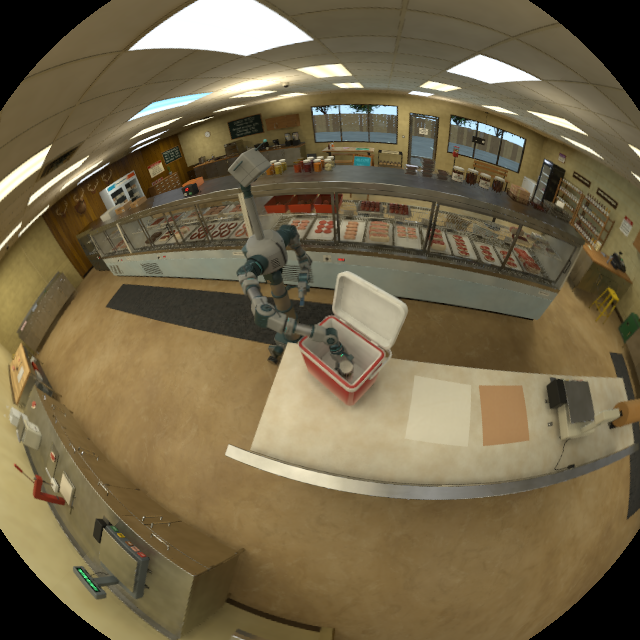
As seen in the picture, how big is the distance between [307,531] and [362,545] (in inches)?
18.68

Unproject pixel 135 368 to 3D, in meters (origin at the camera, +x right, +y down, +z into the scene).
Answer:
(-2.594, 0.682, 2.459)

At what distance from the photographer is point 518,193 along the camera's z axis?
1.542 metres

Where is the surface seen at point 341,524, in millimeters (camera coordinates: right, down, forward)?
(176, 1675, 1355)

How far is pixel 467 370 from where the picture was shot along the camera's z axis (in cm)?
121.2

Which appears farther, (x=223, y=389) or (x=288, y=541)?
(x=223, y=389)

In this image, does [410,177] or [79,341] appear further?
[79,341]

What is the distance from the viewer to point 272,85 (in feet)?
8.328

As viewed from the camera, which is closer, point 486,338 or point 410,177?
point 410,177

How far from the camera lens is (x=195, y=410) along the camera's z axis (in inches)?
82.14

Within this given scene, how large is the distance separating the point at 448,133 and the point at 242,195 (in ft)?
25.613

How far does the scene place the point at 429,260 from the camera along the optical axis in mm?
2162

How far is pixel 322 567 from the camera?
3.598ft

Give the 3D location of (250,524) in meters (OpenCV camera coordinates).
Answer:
(-0.602, 1.771, 1.371)

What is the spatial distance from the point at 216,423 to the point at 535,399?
8.928 feet

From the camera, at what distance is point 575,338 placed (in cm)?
199.1

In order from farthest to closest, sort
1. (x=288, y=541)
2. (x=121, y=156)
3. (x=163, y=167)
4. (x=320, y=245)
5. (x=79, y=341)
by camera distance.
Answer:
(x=163, y=167) > (x=121, y=156) > (x=79, y=341) > (x=320, y=245) > (x=288, y=541)

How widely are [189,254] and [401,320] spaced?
10.489ft

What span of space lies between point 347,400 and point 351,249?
5.585 ft

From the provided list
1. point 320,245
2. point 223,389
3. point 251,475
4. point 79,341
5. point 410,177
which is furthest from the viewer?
point 79,341

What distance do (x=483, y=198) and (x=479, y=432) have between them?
1984 mm

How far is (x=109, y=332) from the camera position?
296.2cm

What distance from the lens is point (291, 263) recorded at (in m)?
2.688
